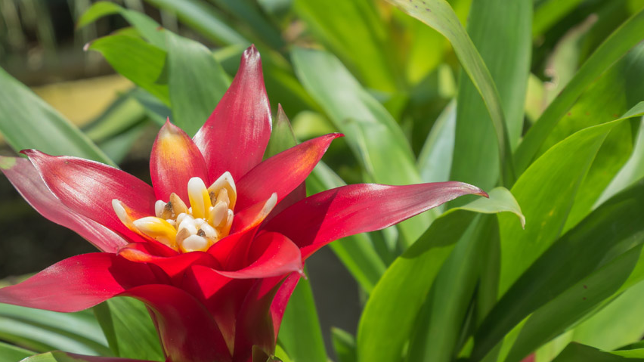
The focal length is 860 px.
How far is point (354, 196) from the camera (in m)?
0.276
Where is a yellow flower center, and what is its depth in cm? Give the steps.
Pixel: (186, 218)
Edges: (128, 227), (233, 204)
Size in the image = sqrt((233 - 128)**2 + (227 - 204)**2) = 107 px
True size ~ 3.4 cm
Distance = focal length * true size / size in the image = 860 * 3.4 / 107 = 27.3 cm
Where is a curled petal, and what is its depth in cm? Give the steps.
Pixel: (360, 211)
Edges: (264, 227), (479, 189)
Size in the image = sqrt((479 - 264)**2 + (227 - 189)**2) = 218 px
True size ~ 6.8 cm
Distance = focal length * true size / size in the image = 860 * 6.8 / 218 = 26.8 cm
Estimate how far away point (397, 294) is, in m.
0.375
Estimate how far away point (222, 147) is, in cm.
30.8
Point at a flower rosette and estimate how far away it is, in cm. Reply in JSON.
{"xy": [199, 267], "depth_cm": 26.0}
